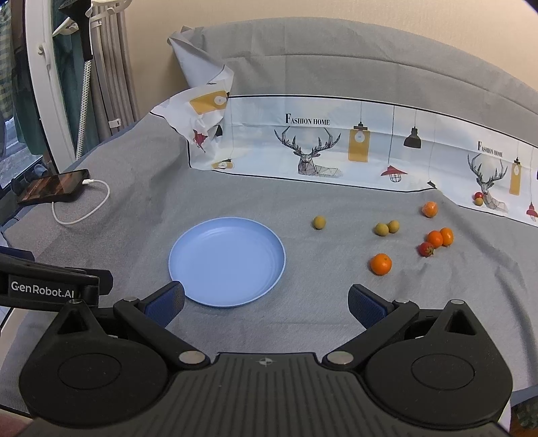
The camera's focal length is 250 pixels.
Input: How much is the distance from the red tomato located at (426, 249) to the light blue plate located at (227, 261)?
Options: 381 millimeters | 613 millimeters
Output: 381 millimeters
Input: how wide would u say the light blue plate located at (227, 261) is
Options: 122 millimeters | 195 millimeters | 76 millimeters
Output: 195 millimeters
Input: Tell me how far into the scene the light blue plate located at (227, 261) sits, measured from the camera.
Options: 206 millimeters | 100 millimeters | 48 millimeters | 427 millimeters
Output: 427 millimeters
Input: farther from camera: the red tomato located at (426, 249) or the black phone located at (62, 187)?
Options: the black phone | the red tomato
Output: the red tomato
